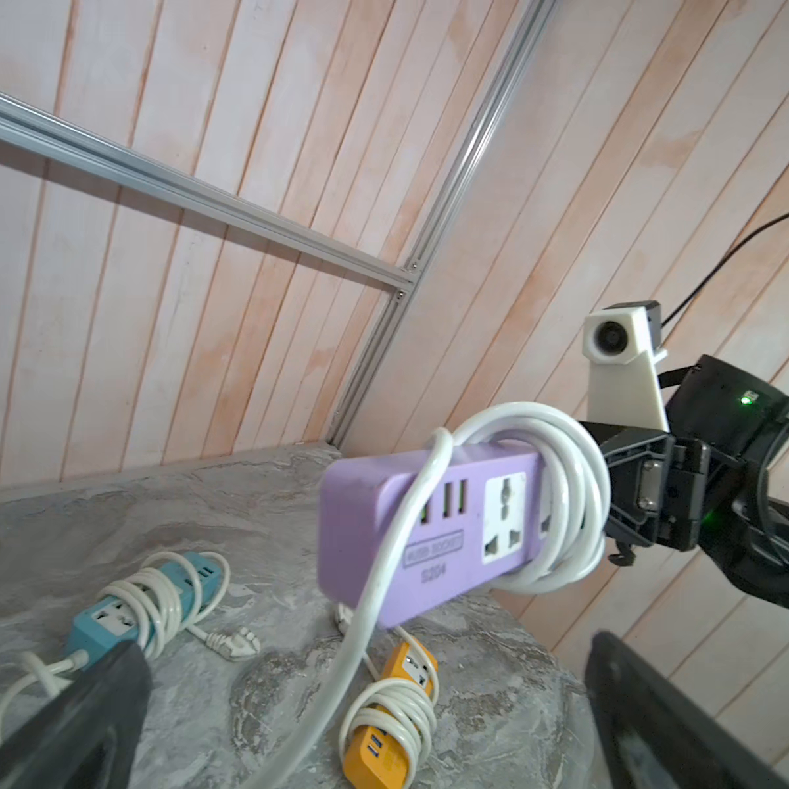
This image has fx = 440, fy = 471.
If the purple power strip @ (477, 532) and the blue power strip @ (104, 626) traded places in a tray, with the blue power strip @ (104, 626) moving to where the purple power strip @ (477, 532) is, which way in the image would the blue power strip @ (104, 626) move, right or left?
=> right
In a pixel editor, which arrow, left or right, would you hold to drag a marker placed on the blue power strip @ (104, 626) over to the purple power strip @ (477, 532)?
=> right
